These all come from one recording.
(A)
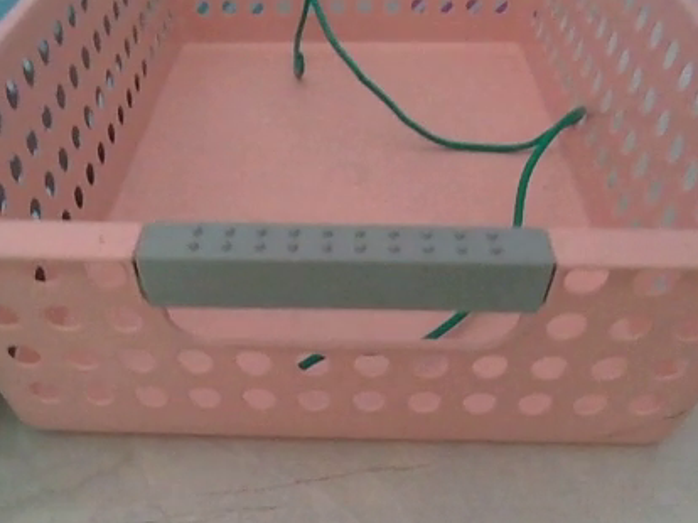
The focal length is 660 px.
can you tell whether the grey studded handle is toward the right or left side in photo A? left
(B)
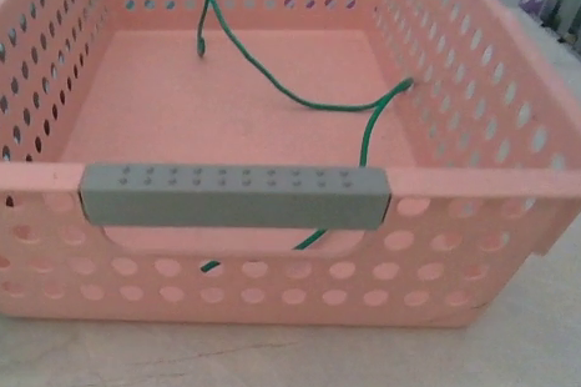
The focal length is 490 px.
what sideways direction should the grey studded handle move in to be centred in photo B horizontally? right
